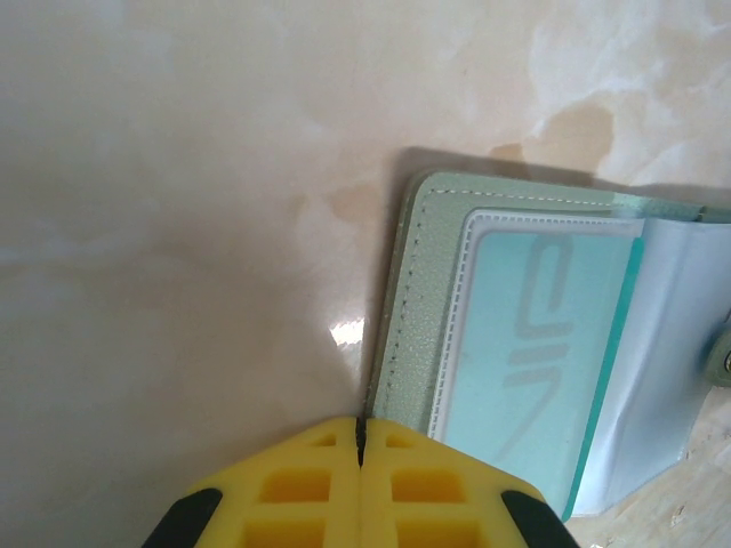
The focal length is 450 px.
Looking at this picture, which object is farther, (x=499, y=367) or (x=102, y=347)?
(x=499, y=367)

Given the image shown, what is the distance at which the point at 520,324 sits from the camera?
0.100 metres

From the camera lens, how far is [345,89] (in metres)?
0.071

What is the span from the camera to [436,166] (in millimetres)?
85

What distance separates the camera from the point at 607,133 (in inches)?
4.16

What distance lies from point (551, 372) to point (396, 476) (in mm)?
59

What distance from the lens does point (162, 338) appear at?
69 mm

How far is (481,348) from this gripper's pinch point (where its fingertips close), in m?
0.032

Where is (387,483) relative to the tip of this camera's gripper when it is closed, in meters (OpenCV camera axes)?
(0.004, -0.004, -0.028)

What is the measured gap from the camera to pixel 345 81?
0.071 meters

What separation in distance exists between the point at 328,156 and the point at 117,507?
0.221 feet

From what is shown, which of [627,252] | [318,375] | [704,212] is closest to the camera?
[318,375]

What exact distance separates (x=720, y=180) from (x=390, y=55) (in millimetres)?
127

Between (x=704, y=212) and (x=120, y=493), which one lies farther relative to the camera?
(x=704, y=212)

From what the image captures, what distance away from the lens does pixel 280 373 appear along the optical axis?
8.1cm

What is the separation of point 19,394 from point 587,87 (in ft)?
0.391

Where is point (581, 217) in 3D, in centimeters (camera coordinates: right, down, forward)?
(5.1, -1.4, 10.1)

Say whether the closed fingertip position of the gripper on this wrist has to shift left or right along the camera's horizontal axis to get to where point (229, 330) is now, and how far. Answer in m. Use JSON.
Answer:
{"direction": "left", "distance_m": 0.022}

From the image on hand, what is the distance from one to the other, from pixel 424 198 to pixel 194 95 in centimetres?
4.1

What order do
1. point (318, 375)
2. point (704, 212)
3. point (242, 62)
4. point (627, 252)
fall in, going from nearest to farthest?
1. point (242, 62)
2. point (318, 375)
3. point (627, 252)
4. point (704, 212)

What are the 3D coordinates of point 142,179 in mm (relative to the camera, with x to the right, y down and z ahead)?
(-29, -13, 61)

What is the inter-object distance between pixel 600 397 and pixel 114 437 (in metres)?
0.120

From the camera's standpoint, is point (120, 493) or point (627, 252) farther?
point (627, 252)

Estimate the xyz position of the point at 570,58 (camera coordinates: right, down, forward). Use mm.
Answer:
(44, -46, 93)

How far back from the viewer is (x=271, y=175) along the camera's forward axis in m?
0.070

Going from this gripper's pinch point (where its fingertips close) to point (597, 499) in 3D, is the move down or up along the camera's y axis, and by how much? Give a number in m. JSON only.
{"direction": "down", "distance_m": 0.038}

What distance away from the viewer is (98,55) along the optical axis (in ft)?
0.179
